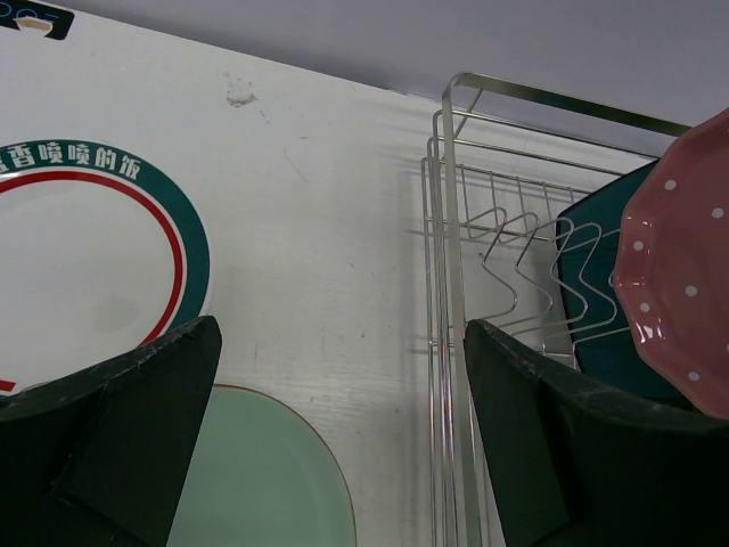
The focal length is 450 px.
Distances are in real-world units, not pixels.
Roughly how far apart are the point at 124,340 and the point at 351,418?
0.169m

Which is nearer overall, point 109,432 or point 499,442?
point 109,432

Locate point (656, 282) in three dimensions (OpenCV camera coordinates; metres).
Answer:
(0.205, 0.003, 0.302)

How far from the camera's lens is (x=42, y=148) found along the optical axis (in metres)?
0.317

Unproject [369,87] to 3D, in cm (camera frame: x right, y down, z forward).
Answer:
(1.4, -19.4, 45.3)

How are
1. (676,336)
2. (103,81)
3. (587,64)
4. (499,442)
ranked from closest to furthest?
(499,442)
(676,336)
(103,81)
(587,64)

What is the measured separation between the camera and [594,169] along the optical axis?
466mm

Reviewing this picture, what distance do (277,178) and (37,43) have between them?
0.755 ft

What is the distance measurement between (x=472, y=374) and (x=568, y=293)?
0.291 meters

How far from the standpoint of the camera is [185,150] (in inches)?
14.74

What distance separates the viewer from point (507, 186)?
1.475ft

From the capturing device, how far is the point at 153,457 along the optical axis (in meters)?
0.104

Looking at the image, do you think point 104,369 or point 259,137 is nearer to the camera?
point 104,369

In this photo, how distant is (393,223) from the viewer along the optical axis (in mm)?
402

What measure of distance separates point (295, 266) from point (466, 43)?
26.2 centimetres

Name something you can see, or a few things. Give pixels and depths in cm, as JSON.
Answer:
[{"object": "teal square plate", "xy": [598, 286], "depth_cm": 36.5}, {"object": "rack", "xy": [450, 262], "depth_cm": 28.5}, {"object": "white teal-rimmed plate", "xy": [79, 262], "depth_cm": 31.3}, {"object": "mint plate", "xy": [256, 479], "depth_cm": 29.4}]

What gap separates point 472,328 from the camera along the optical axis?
142 millimetres

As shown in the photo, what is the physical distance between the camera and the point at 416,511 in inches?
12.66
